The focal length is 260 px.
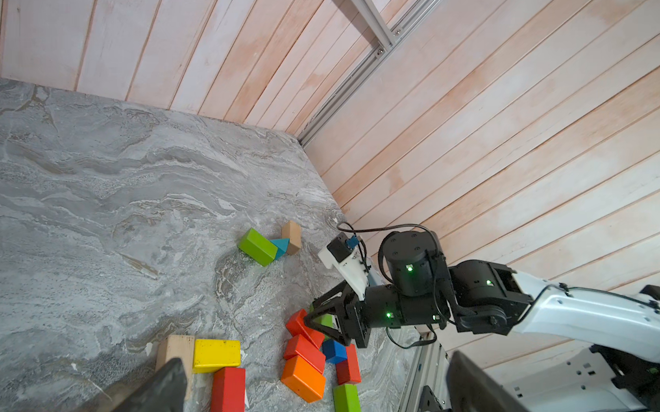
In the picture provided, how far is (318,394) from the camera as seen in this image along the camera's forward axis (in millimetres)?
369

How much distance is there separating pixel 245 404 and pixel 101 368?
0.17 metres

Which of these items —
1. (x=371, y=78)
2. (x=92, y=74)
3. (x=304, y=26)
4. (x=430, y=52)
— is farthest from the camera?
(x=371, y=78)

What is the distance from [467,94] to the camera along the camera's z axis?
0.73 m

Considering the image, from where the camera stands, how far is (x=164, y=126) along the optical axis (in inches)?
18.38

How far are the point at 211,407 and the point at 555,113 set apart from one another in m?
0.87

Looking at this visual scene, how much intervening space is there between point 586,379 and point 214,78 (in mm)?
788

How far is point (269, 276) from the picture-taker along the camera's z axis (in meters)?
0.46

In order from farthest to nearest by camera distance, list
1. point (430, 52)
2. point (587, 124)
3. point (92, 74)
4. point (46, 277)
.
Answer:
point (430, 52), point (587, 124), point (92, 74), point (46, 277)

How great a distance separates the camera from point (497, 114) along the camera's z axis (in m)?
0.71

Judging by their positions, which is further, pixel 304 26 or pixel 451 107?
pixel 451 107

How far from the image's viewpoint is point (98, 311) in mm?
261

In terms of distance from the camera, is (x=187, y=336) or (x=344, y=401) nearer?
(x=187, y=336)

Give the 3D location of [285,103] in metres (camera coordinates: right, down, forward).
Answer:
(-0.124, -0.262, 0.728)

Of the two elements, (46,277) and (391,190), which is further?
(391,190)

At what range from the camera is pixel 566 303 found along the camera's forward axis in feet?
1.15

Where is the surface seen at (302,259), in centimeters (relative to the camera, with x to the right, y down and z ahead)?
(-6.0, 10.6, 55.0)

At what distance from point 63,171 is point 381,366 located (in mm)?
615

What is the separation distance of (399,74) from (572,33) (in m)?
0.38

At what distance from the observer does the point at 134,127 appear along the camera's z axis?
1.372 feet

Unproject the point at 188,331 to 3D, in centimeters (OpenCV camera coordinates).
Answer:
(-17.7, 14.6, 31.5)

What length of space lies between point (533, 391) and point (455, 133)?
0.56m

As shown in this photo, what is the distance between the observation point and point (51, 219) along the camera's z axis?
0.895 ft
